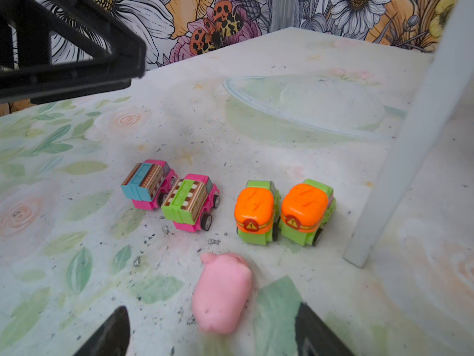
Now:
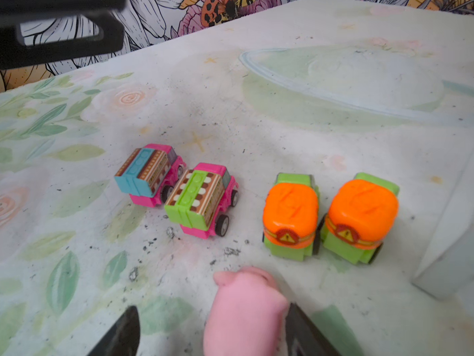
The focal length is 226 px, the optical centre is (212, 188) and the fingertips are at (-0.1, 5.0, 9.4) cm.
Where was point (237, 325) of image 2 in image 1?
[214, 286]
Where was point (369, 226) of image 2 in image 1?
[306, 215]
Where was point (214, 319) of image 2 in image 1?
[200, 286]
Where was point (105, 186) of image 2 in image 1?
[110, 194]
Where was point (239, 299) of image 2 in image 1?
[215, 269]
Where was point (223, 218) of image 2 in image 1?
[206, 216]
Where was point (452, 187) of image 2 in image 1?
[380, 189]
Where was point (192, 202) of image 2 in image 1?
[182, 202]
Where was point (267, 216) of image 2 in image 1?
[237, 211]
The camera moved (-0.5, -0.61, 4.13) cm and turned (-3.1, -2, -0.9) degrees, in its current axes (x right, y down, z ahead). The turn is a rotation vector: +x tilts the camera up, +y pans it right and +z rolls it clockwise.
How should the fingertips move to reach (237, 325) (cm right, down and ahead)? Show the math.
Match in image 1: (214, 286)
Lens distortion: small
Without the rotation = (214, 286) rotated by (3.1, 2, 0.9) degrees = (220, 272)
Parallax in y = 272 - 325 = -53 px
Pixels from centre = 272 - 188 = 84 px
Depth = (focal length * move down - pixels from centre * move ahead) / parallax = (226 * (-0.61) - 84 * 4.13) / (-53) = (-137.86 - 346.92) / (-53) = -484.78 / (-53) = 9.1 cm
Right of the camera: about 1.0 cm
Down from the camera: about 5.2 cm
Offset = (right, down, depth) - fingertips = (1.0, 5.2, 9.1) - (-0.1, 5.0, 9.4) = (1.1, 0.2, -0.3) cm
Between the fingers? yes
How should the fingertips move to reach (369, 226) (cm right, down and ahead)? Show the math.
Match in image 1: (306, 215)
Lens distortion: small
Without the rotation = (306, 215) rotated by (3.1, 2, 0.9) degrees = (315, 205)
Parallax in x = 315 - 369 = -54 px
Pixels from centre = 315 - 212 = 103 px
Depth = (focal length * move right - pixels from centre * move ahead) / parallax = (226 * (-0.5) - 103 * 4.13) / (-54) = (-113 - 425.39) / (-54) = -538.39 / (-54) = 10.0 cm
Right of the camera = (x - centre x) * depth / focal length = (369 - 212) * 10.0 / 226 = 6.9 cm
Down from the camera = (y - centre y) * depth / focal length = (226 - 188) * 10.0 / 226 = 1.7 cm
Offset = (right, down, depth) - fingertips = (6.9, 1.7, 10.0) - (-0.1, 5.0, 9.4) = (7.0, -3.3, 0.6) cm
Between the fingers? no
